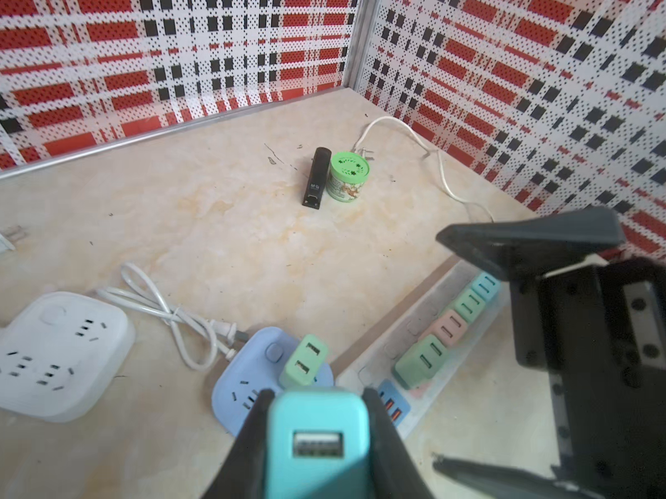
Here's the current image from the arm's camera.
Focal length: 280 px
**Question:** I need to know if the plug located at (317, 441) is closer than 40 mm to the camera. (Y/N)
**Answer:** N

**Question:** In this picture, how far from the camera is the spot at (339, 464)? A rough figure will do.
**Answer:** 68 mm

**Question:** Which has more distance from the camera: the white square power strip located at (50, 354) or the spot at (248, 442)?
**Answer:** the white square power strip located at (50, 354)

**Question:** Tell me how far into the scene the spot at (112, 389) sits, measured from the camera. A rough figure will do.
**Answer:** 259 mm

